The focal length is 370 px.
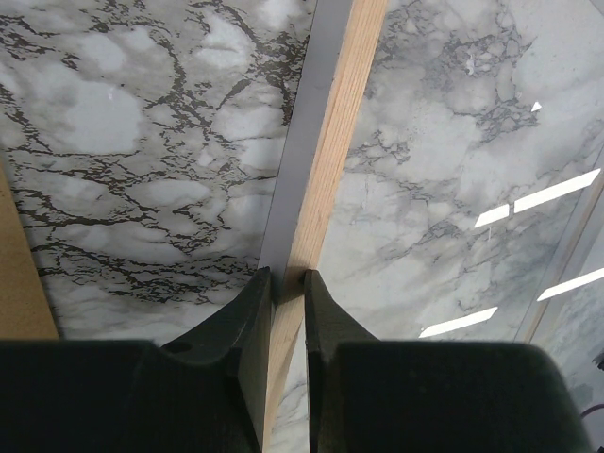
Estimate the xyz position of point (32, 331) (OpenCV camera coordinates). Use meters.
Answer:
(-0.087, 0.032, 0.117)

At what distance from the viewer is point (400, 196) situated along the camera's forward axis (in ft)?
0.636

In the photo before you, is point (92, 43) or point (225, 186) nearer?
point (92, 43)

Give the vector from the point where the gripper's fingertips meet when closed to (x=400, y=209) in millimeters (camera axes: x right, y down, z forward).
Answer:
(58, -31, 49)

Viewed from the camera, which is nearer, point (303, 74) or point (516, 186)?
point (303, 74)

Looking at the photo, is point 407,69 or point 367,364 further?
point 407,69

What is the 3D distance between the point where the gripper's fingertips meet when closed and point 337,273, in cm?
4.6

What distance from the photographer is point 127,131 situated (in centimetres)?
11.3

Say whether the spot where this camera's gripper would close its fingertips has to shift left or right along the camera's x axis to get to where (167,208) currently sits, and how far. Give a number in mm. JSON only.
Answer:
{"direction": "left", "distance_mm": 41}

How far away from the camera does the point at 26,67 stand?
95 mm

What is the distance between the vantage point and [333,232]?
0.177 m

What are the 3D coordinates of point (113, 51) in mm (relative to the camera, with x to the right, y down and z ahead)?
(-54, -51, 104)

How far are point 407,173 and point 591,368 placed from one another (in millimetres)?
695

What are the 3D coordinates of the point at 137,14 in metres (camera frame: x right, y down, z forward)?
(-0.047, -0.061, 0.103)

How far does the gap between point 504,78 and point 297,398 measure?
21.5cm

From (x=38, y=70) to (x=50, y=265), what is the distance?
0.187ft

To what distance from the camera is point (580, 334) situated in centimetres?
51.9

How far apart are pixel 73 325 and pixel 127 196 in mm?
49

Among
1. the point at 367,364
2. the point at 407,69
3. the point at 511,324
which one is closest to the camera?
the point at 367,364

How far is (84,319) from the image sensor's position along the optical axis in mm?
127

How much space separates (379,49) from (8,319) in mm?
165

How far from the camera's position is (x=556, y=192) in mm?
299

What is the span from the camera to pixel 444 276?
0.250 m

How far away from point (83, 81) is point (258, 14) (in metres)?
0.058

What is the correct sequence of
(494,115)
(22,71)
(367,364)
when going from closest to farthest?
(367,364), (22,71), (494,115)

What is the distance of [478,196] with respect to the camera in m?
0.236

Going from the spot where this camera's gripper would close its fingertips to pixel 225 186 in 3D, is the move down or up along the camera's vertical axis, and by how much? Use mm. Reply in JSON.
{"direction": "up", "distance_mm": 35}
